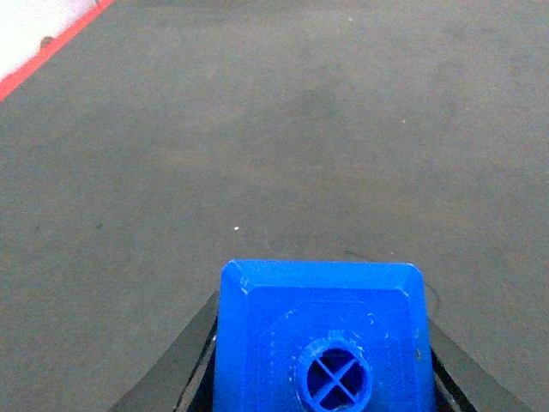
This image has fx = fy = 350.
- depth to the spot at (497, 124) (cm): 48.1
- the spot at (146, 313) or the spot at (491, 43) in front: spot at (146, 313)
- the spot at (471, 265) to the spot at (491, 43) dist (cm): 55.4
- greater camera distance (the spot at (146, 22), the spot at (187, 251)): spot at (146, 22)
- the spot at (471, 265) camera range (cm): 32.4
- the spot at (69, 161) depth estimate (cm): 46.0
